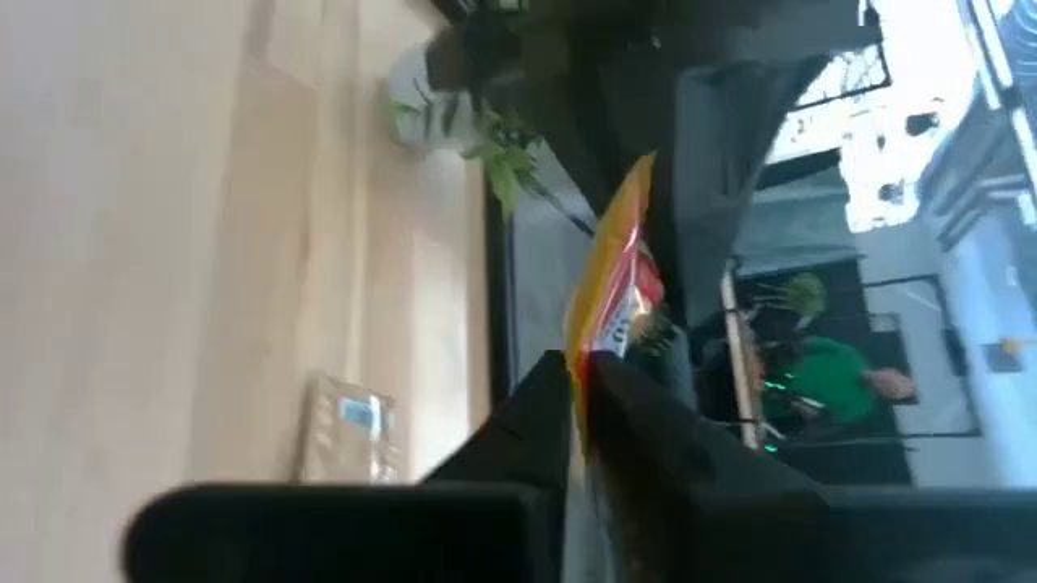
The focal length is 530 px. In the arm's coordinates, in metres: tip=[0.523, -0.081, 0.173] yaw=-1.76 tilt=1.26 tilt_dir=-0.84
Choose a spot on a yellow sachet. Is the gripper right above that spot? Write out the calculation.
Yellow sachet: pixel (616, 268)
Where the gripper would land: (98, 455)
Error right in the image: about -0.003 m
Error up in the image: about 0.021 m
Image right, in the arm's axes = (cos(yaw), sin(yaw)) = (cos(-1.76), sin(-1.76)) = (-0.188, -0.982)
Image up, in the arm's axes = (-sin(yaw), cos(yaw)) = (0.982, -0.188)
Move = error right * image right + error up * image up = -0.003 * (-0.188, -0.982) + 0.021 * (0.982, -0.188) = (0.021, -0.001) m
Goal = tip + move = (0.523, -0.081) + (0.021, -0.001) = (0.544, -0.082) m
Length of the move = sqrt(0.021^2 + (-0.001)^2) = 0.021 m
Lined up (within 0.02 m)? 0.021 >= 0.02, so no
